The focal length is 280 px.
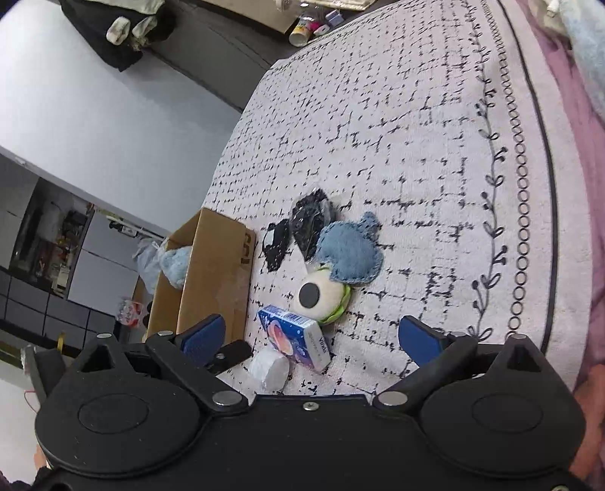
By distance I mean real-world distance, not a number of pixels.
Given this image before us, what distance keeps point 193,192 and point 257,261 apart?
4.315 ft

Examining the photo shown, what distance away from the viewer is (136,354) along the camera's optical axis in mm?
75

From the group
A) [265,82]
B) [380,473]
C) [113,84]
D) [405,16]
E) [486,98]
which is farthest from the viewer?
[113,84]

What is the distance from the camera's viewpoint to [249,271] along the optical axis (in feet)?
1.29

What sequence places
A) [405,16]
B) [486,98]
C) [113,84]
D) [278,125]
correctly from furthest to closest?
1. [113,84]
2. [278,125]
3. [405,16]
4. [486,98]

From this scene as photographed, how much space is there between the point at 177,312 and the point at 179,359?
1.369ft

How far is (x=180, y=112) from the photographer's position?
1.39 meters

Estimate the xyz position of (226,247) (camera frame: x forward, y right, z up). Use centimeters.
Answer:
(37.3, -11.4, 0.2)

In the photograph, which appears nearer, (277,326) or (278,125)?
(277,326)

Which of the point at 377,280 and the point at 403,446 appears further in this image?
the point at 377,280

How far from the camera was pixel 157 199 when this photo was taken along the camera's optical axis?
1362mm

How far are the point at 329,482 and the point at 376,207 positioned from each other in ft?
0.83

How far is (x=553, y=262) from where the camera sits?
14.8 cm

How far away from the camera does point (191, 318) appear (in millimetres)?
308

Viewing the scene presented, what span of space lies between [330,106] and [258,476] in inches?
17.75

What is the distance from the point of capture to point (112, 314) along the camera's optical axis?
2.10m

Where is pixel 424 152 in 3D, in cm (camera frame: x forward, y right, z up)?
(24.3, 10.9, 9.2)

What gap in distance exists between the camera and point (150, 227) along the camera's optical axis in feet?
4.62

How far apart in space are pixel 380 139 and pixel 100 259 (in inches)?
102.65

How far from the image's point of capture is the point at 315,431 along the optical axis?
0.05 meters

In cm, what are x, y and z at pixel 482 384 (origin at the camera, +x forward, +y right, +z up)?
(5.4, 4.3, -3.3)

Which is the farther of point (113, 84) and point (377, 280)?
point (113, 84)

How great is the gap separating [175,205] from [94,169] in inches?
20.58
